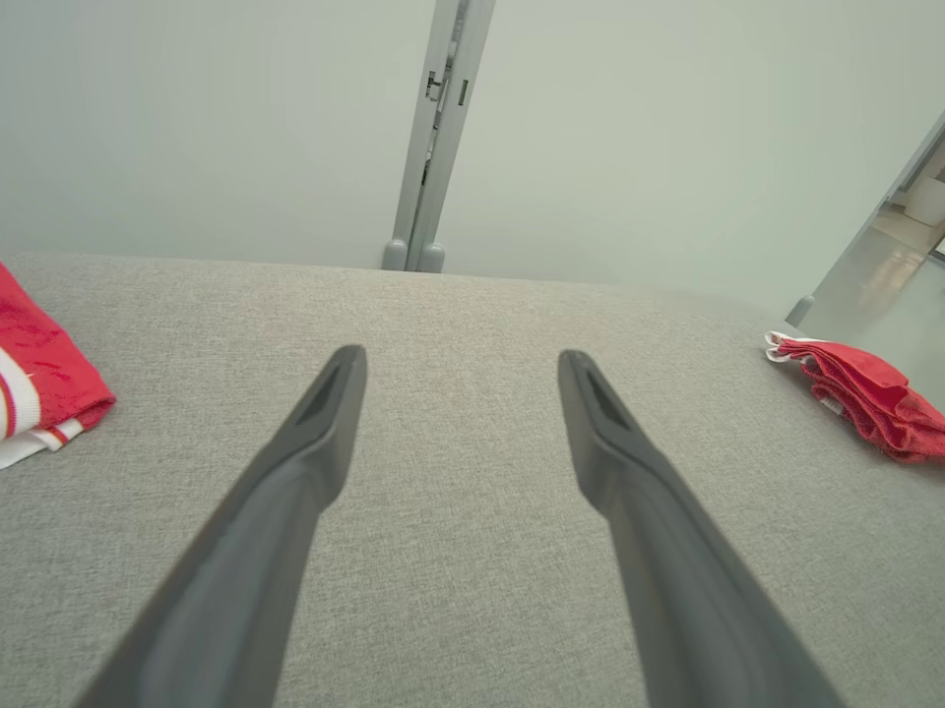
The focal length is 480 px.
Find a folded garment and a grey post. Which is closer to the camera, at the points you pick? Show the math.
Folded garment: pixel (881, 403), depth ≈ 39.7 cm
Grey post: pixel (432, 127), depth ≈ 72.2 cm
Comparison: 39.7 < 72.2
Closer to the camera: folded garment
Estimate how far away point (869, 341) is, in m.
1.760
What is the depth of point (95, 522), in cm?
20.4
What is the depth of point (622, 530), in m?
0.072
